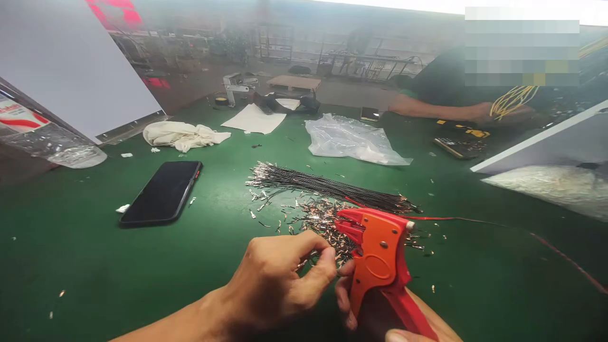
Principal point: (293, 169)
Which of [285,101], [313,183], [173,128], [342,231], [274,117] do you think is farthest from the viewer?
[285,101]

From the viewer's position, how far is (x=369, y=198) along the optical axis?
0.296 metres

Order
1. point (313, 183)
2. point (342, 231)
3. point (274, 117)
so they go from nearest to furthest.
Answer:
point (342, 231) → point (313, 183) → point (274, 117)

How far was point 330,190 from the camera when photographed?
313mm

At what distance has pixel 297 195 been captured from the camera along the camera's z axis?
300mm

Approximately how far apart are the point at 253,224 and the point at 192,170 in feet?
0.657

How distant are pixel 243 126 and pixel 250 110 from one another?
0.524ft

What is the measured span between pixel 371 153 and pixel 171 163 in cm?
47.2

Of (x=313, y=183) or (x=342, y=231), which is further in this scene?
(x=313, y=183)

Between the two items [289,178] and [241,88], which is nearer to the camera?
[289,178]

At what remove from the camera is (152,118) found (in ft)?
1.618

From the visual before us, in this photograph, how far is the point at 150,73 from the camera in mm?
3187

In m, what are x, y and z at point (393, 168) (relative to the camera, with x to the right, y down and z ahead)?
(0.262, -0.005, 0.393)

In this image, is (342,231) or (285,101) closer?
(342,231)

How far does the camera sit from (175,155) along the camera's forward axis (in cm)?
36.9

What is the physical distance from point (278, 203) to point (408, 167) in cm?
36.7

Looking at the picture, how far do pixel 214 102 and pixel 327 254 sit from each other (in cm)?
79.4

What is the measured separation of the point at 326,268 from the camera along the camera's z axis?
0.127 m

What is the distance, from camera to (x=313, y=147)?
400mm

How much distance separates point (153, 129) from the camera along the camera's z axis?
35.6cm

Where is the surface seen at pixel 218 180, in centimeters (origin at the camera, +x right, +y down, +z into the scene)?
(-15.7, 3.2, 31.6)

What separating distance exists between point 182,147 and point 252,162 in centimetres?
18.4

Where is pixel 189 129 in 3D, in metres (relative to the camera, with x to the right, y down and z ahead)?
(-0.266, -0.136, 0.384)
